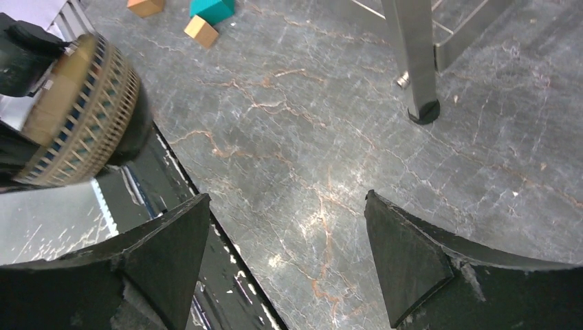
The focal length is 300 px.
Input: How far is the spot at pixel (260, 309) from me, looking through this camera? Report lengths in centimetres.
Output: 25.7 centimeters
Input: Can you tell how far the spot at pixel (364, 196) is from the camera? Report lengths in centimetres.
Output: 24.0 centimeters
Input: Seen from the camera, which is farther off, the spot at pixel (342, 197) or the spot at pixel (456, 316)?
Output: the spot at pixel (342, 197)
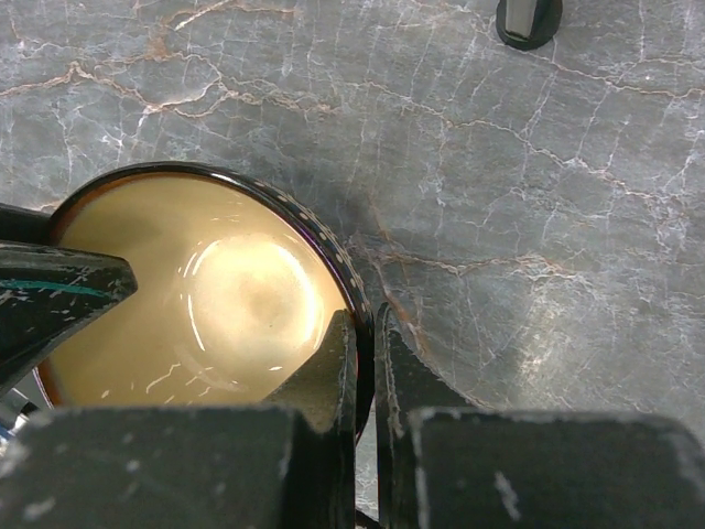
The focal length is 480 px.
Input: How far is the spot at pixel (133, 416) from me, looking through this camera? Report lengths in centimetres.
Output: 3.5 centimeters
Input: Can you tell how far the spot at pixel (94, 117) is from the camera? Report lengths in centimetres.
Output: 22.9 centimeters
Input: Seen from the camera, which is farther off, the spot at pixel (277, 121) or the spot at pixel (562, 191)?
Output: the spot at pixel (277, 121)
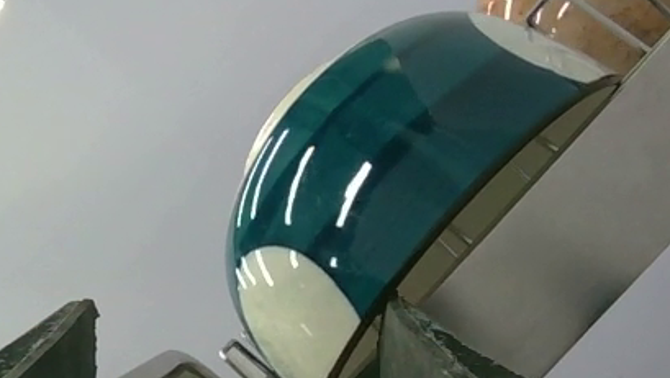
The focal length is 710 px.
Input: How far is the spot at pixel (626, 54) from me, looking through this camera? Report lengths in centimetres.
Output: 32.0 centimeters
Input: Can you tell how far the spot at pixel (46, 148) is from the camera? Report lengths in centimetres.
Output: 86.6 centimeters
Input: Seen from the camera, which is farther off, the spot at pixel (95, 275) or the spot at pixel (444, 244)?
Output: the spot at pixel (95, 275)
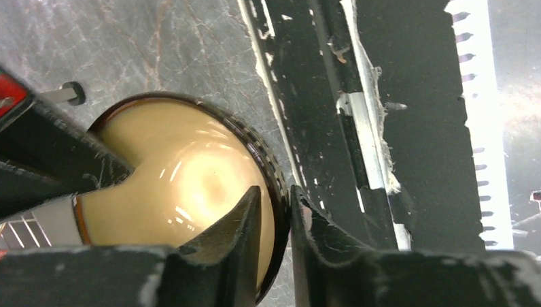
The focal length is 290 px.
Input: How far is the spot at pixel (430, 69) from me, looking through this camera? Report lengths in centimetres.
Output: 16.3 centimeters
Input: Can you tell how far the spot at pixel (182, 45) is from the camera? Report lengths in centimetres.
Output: 22.8 centimeters
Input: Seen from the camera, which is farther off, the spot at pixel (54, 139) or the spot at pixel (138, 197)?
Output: the spot at pixel (138, 197)
